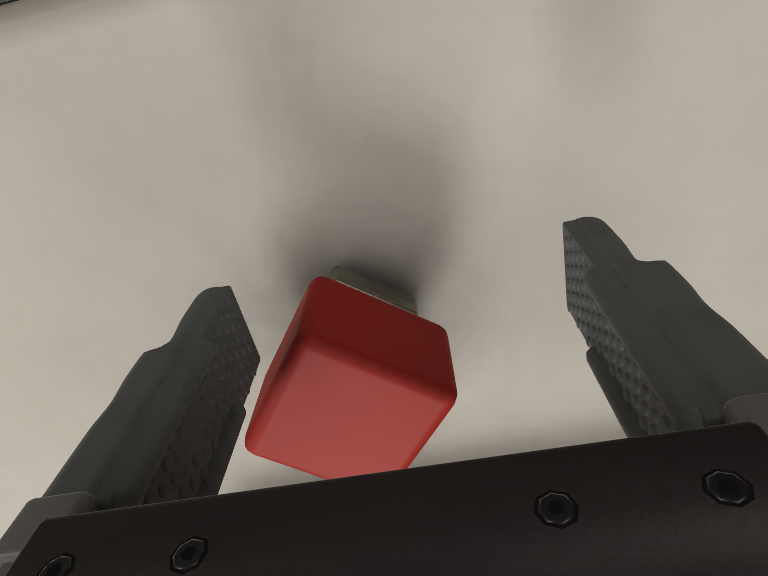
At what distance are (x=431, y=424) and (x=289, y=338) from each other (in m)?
0.054

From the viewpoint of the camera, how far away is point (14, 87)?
184mm

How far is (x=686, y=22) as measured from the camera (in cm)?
17.2

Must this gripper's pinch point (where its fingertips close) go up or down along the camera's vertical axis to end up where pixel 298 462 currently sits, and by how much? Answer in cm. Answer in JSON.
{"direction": "down", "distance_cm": 5.7}

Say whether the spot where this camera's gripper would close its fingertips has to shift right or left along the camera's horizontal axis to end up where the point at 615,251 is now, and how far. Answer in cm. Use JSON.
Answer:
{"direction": "right", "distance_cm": 4.9}

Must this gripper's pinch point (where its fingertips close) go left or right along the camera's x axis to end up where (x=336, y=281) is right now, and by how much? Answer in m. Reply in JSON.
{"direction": "left", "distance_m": 0.022}

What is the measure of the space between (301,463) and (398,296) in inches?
3.01

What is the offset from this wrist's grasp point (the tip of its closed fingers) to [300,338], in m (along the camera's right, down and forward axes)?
(-0.029, 0.013, 0.001)

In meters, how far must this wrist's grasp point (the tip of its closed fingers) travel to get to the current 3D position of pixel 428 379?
0.030

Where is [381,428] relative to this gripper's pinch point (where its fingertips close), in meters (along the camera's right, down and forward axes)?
(-0.005, 0.043, 0.015)

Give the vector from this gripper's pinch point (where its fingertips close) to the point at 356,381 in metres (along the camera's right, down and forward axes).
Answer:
(-0.013, 0.026, 0.006)

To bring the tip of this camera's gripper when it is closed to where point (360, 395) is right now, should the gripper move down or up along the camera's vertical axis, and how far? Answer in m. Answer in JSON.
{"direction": "down", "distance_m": 0.031}

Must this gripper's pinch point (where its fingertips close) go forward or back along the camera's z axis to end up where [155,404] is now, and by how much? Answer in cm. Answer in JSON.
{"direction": "back", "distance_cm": 4.5}

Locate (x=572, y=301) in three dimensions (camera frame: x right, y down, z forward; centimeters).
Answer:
(5.3, 0.4, 14.6)

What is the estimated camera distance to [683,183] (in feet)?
0.650

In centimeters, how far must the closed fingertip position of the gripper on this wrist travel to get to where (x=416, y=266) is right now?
6.5

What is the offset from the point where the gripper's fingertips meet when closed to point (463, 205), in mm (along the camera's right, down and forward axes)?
(27, -34, 50)

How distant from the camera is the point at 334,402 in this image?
16.3 centimetres

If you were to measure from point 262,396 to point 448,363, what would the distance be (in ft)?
0.210

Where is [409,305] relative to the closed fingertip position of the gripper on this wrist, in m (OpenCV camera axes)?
(0.006, 0.005, 0.060)
